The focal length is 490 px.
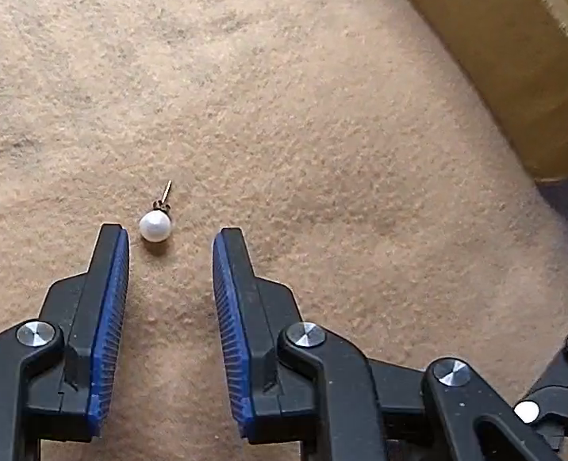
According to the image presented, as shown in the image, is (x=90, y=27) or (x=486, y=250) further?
(x=486, y=250)

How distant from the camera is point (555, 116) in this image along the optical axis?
0.596ft

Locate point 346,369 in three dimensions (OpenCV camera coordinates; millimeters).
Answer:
(11, 24, 82)

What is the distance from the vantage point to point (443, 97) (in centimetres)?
20.0

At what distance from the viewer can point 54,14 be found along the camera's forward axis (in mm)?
140

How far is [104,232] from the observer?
0.11 m

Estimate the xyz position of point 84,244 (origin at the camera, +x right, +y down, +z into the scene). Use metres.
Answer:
(-0.055, 0.005, 0.128)

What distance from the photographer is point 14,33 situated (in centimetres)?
13.2

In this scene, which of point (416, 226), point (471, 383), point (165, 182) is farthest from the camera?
point (416, 226)

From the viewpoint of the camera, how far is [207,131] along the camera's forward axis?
0.497 ft

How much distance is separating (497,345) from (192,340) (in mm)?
121

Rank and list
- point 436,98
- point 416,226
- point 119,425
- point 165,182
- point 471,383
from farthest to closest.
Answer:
point 436,98 > point 416,226 > point 165,182 > point 119,425 > point 471,383

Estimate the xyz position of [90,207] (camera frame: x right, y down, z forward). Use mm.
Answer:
(-55, -5, 131)

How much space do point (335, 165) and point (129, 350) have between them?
0.09m

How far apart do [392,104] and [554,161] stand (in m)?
0.09

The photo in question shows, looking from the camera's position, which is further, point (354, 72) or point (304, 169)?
point (354, 72)

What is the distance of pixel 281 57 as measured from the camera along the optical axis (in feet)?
0.56

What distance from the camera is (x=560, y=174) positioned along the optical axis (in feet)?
0.65

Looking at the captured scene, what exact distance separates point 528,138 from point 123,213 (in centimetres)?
17.5

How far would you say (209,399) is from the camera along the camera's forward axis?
0.13 m

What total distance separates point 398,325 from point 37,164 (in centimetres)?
12.7

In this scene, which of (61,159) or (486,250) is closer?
(61,159)

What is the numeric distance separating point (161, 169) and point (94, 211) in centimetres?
2.4
